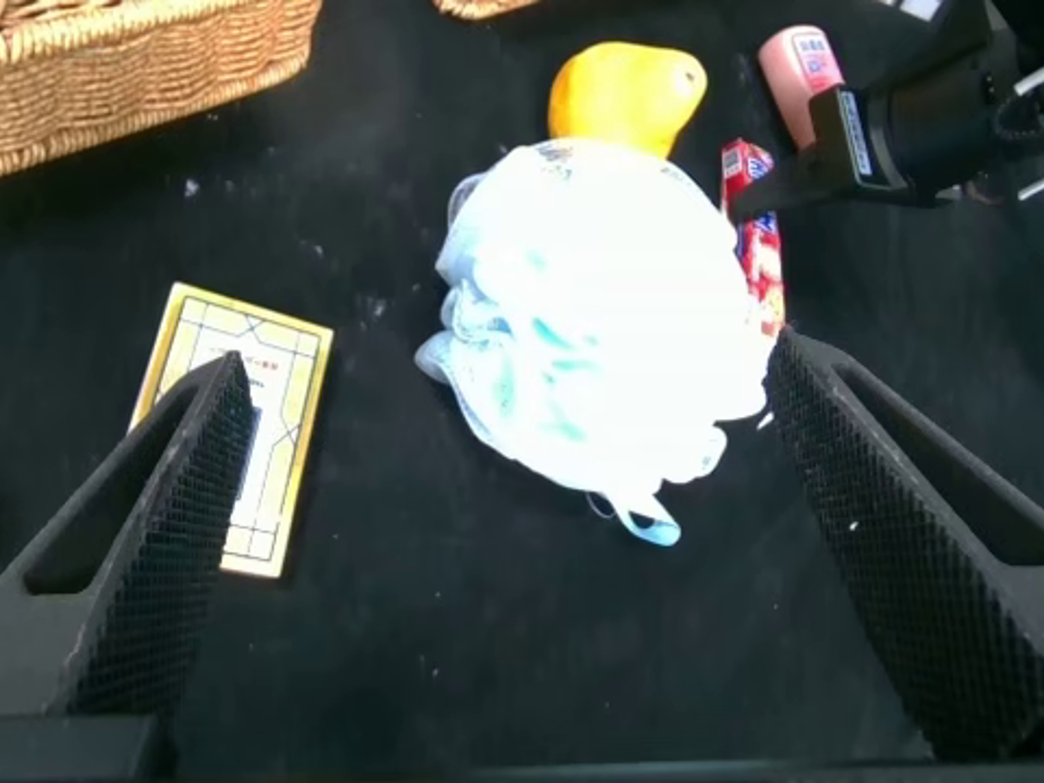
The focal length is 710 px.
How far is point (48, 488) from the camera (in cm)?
24.0
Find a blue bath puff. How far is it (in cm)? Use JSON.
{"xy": [607, 305], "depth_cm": 24.9}
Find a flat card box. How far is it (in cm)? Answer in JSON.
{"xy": [286, 446], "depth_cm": 26.4}
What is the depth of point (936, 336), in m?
0.485
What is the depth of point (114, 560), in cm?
7.4
